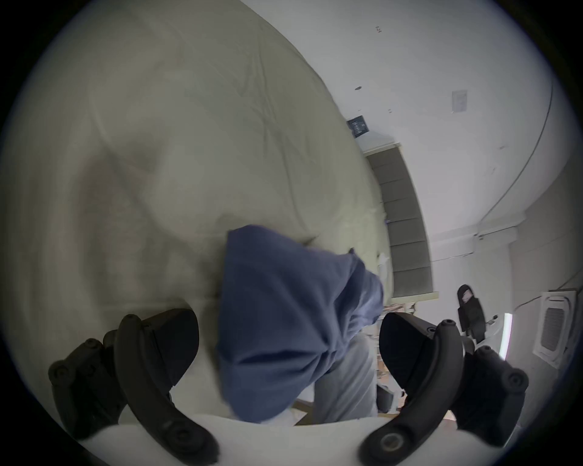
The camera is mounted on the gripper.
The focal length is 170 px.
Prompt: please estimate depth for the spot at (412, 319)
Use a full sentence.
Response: The spot at (412, 319) lies at roughly 6.3 centimetres from the camera.

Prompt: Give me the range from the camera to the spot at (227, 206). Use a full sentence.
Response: Relative to the camera, the spot at (227, 206) sits at a depth of 12.6 centimetres.

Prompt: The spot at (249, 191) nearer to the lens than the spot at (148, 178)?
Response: nope

